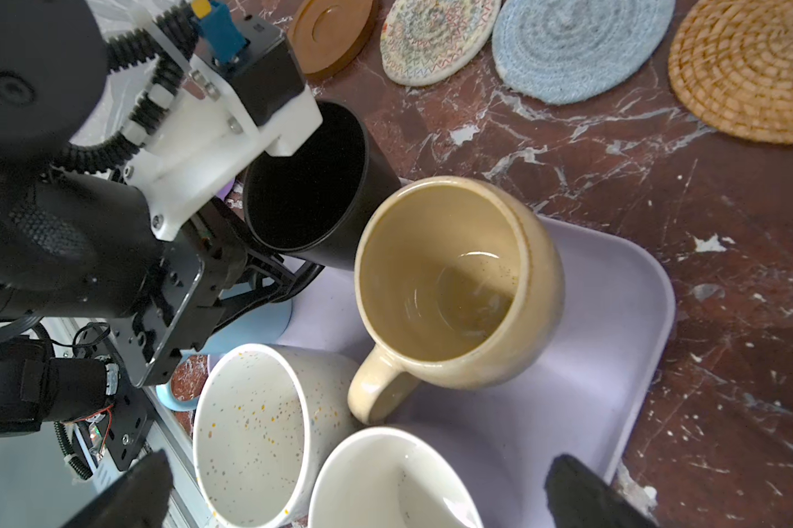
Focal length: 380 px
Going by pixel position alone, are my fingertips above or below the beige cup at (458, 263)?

Below

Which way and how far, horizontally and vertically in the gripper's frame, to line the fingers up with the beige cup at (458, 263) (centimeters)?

7.2 cm to the right / 2.9 cm down

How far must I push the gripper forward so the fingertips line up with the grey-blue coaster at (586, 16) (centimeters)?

Roughly 22.7 cm

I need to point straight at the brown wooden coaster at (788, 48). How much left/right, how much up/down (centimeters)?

22.4 cm to the right / 8.8 cm up

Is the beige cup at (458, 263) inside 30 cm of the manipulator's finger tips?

Yes

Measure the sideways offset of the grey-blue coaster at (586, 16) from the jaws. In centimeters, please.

15.8 cm to the right

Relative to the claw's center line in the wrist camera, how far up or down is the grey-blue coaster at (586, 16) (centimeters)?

10.6 cm up

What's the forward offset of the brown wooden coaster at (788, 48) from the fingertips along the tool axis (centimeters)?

Roughly 15.2 cm

